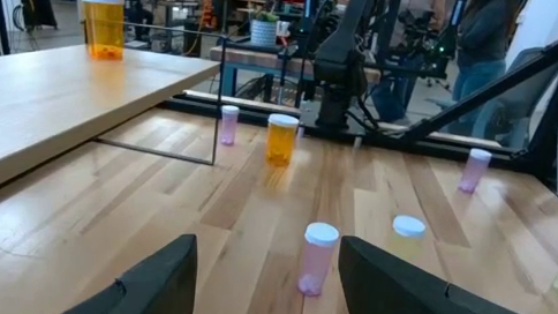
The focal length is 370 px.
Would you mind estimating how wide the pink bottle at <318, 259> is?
2.4 cm
